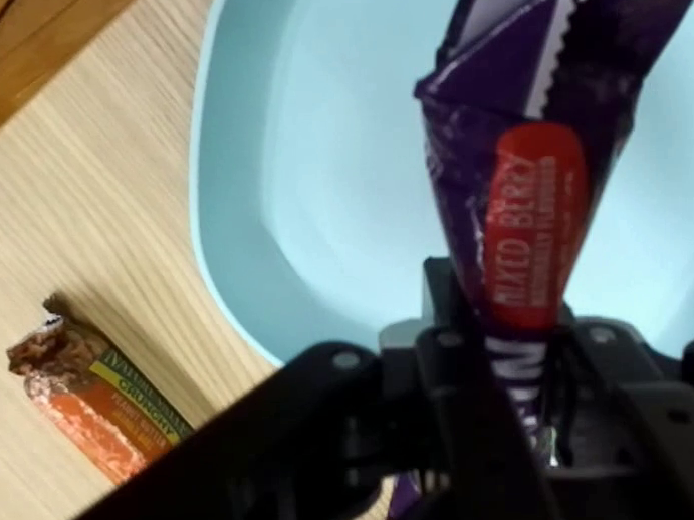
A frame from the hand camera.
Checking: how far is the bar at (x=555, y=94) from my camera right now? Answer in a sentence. The bar at (x=555, y=94) is at a depth of 0.113 meters.
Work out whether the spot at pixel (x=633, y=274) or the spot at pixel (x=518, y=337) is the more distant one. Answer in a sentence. As for the spot at pixel (x=633, y=274) and the spot at pixel (x=518, y=337), the farther away is the spot at pixel (x=633, y=274).
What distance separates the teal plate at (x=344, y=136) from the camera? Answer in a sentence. Seen from the camera, the teal plate at (x=344, y=136) lies at a depth of 0.259 meters.
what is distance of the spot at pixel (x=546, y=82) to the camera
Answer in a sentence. The distance from the camera to the spot at pixel (x=546, y=82) is 0.112 meters.
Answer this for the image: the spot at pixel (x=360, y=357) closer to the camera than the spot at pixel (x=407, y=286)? Yep.
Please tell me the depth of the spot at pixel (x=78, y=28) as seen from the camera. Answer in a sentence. The spot at pixel (x=78, y=28) sits 1.145 meters from the camera.
